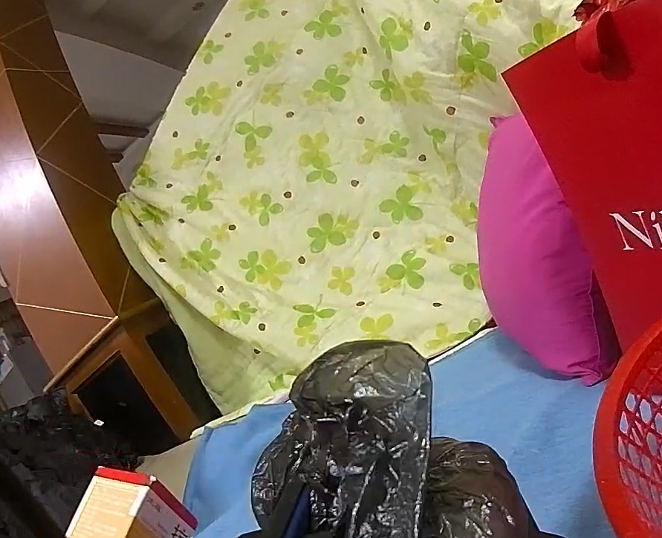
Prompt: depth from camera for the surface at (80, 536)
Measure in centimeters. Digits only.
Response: 17.7

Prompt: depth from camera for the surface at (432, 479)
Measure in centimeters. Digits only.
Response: 9.6

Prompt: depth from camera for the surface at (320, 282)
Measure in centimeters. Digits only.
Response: 113.6

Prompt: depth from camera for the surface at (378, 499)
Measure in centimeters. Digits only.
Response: 8.4

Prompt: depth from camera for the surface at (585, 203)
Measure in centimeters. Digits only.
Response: 32.1

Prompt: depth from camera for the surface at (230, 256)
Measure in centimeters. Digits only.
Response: 121.4

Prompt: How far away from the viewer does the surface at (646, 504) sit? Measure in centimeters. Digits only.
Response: 15.7

